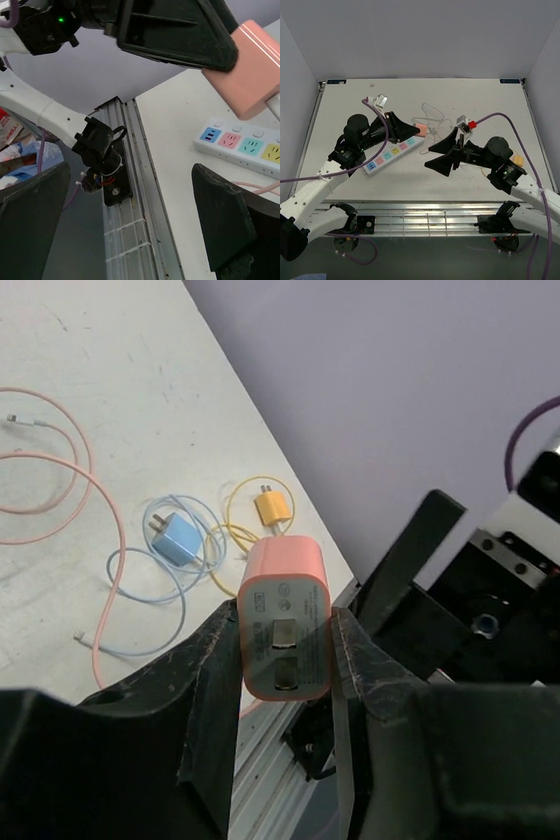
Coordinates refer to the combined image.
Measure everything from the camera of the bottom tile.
Operator: Compute the depth of the pink plug seen at <283, 619> in camera coordinates.
Robot: Maybe 13.3 cm.
